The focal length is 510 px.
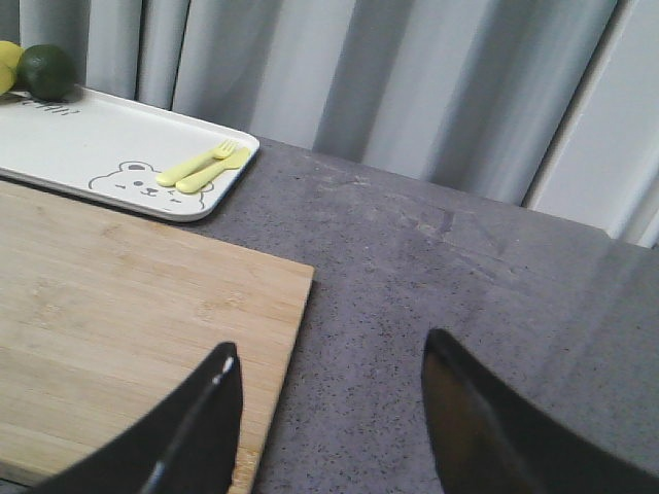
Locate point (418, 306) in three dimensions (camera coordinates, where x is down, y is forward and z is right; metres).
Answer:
(0.065, 0.466, 0.085)

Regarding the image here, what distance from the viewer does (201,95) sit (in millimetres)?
764

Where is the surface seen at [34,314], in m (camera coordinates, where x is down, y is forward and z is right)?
(0.051, 0.328, -0.187)

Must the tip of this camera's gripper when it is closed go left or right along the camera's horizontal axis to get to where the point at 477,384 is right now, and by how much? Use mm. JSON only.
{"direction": "right", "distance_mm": 23}

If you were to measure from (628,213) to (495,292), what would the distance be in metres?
0.324

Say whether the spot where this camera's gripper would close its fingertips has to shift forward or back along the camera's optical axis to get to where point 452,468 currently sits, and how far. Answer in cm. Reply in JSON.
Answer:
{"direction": "back", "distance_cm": 2.4}

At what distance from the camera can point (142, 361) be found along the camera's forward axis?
314 mm

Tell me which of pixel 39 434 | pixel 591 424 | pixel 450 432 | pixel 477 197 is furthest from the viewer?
pixel 477 197

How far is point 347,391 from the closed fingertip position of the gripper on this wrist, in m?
0.250

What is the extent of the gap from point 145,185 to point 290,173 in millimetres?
194

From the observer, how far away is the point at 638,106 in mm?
657

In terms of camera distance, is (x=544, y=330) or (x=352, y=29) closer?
(x=544, y=330)

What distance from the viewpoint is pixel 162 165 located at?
23.19 inches

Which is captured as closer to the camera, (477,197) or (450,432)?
(450,432)

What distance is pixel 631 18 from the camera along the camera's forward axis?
61.6cm

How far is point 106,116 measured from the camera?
0.667 meters

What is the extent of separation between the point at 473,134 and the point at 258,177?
1.070 feet

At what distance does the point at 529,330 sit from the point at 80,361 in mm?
376

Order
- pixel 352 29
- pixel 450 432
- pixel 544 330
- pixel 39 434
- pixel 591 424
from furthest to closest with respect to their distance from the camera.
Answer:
1. pixel 352 29
2. pixel 544 330
3. pixel 591 424
4. pixel 39 434
5. pixel 450 432

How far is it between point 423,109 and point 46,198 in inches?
19.81

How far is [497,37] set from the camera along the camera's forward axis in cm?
68.0

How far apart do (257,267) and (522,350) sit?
0.241 m

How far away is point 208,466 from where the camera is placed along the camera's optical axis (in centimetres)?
8.3

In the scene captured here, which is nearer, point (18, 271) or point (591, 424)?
point (18, 271)

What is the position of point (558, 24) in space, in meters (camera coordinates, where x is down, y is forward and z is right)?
(-0.271, 0.657, 0.298)

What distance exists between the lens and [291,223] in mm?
546

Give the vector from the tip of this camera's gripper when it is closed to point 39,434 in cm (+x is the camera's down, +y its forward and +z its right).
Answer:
(7.0, 14.3, -14.9)
